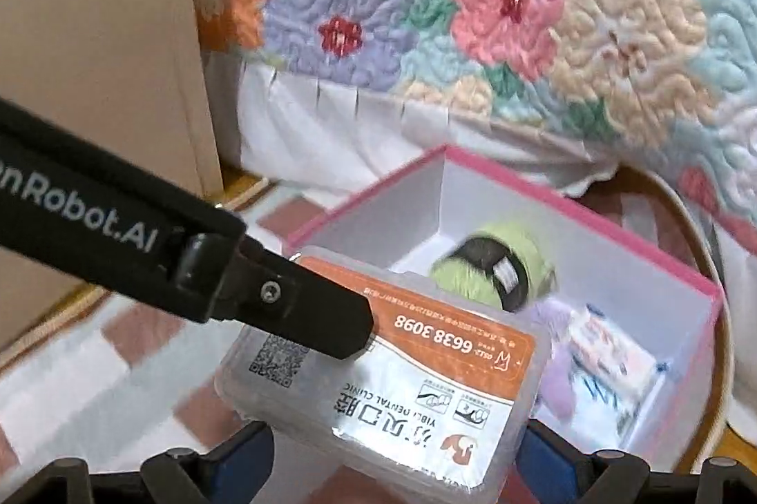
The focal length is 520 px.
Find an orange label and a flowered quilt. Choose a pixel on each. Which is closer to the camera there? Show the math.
Orange label: pixel (473, 351), depth ≈ 12.5 cm
Flowered quilt: pixel (730, 14), depth ≈ 24.0 cm
Depths: 12.5 < 24.0
Closer to the camera: orange label
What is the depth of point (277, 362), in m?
0.131
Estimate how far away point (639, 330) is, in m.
0.422
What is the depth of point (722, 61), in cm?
26.4
